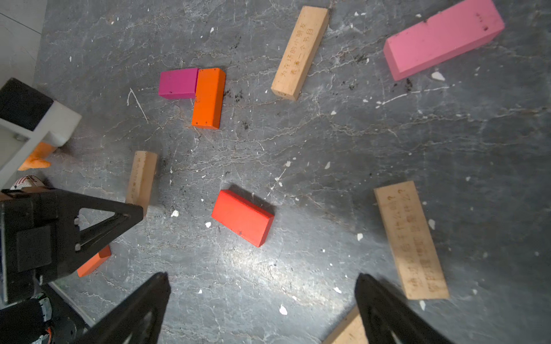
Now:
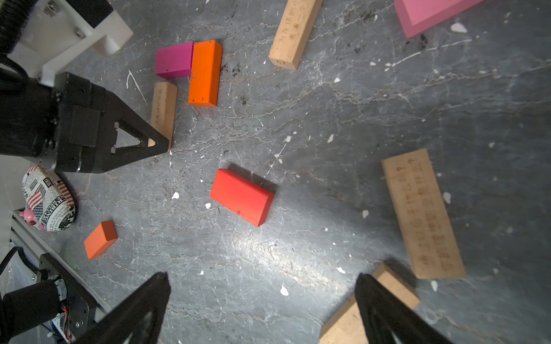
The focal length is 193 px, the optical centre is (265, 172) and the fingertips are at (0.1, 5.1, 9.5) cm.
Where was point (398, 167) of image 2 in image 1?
[389, 196]
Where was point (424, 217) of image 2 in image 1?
[413, 243]
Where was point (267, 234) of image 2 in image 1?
[267, 254]
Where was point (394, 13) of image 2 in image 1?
[383, 58]
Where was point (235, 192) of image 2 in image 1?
[236, 213]
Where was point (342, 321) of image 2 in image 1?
[339, 340]
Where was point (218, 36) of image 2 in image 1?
[221, 63]
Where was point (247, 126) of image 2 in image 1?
[248, 150]
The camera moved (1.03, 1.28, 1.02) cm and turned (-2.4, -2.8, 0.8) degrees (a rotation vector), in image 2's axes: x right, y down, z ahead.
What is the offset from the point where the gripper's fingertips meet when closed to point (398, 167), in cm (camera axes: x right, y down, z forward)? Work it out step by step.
Same point in image 1: (389, 196)
Lens distortion: small, but non-square pixels can throw off triangulation
Depth by eye ≈ 13.1 cm
Right of the camera = (x - centre x) * depth / focal length = (398 - 265) * 13.1 / 193 = 9.0 cm
Down from the camera = (y - centre y) * depth / focal length = (167 - 172) * 13.1 / 193 = -0.3 cm
From the fingertips = (right, down, depth) - fingertips = (9.0, -0.3, 13.1) - (0.1, 5.1, 9.5) = (8.9, -5.4, 3.6) cm
Between the fingers? no
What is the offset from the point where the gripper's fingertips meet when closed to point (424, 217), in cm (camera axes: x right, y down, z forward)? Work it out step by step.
Same point in image 1: (413, 243)
Lens distortion: small, but non-square pixels can throw off triangulation
Depth by eye ≈ 12.4 cm
Right of the camera ≈ 10.3 cm
Down from the camera ≈ 2.7 cm
From the fingertips = (right, down, depth) - fingertips = (10.3, 2.7, 12.4) - (0.1, 5.1, 9.5) = (10.2, -2.4, 2.9) cm
Between the fingers? no
